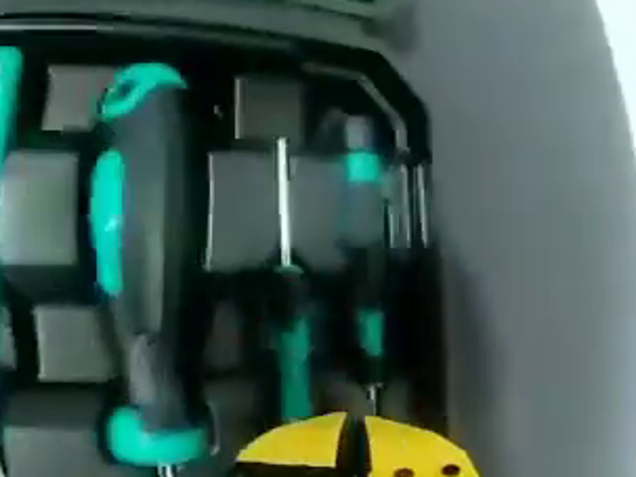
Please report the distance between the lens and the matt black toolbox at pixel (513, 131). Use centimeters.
Approx. 19.1 cm.
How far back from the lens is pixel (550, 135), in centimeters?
Approx. 20.8 cm.
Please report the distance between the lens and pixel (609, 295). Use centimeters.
Approx. 22.6 cm.
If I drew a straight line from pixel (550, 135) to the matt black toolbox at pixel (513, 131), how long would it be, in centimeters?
Approx. 3.6 cm.
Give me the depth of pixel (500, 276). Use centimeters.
Approx. 17.8 cm.
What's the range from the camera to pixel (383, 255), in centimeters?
Approx. 13.7 cm.
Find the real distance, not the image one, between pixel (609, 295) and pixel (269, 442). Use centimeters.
Approx. 23.1 cm.
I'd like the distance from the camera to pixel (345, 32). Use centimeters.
Approx. 13.3 cm.
